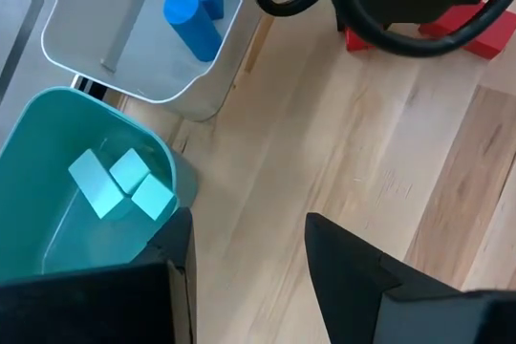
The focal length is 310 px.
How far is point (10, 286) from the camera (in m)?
0.04
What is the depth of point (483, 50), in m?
0.23
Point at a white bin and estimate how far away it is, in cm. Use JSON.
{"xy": [131, 66], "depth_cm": 30.7}
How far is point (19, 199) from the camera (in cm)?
26.6
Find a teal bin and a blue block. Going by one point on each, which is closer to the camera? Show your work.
Teal bin: at (10, 220), depth ≈ 26.8 cm
Blue block: at (194, 23), depth ≈ 23.9 cm
Comparison: 23.9 < 26.8
Closer: blue block
